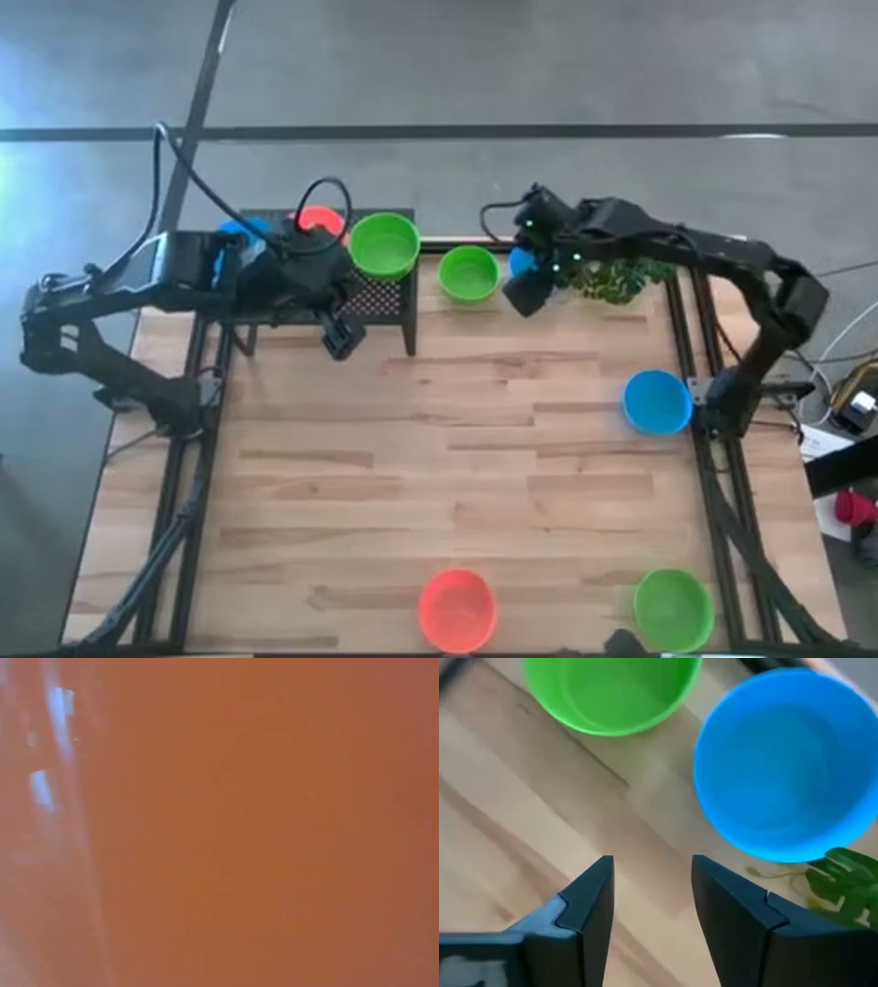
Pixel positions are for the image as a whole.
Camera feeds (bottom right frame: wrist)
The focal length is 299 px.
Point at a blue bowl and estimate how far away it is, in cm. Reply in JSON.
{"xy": [793, 763], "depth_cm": 22.4}
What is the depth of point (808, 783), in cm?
22.2
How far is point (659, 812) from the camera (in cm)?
23.6
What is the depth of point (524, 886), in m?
0.246
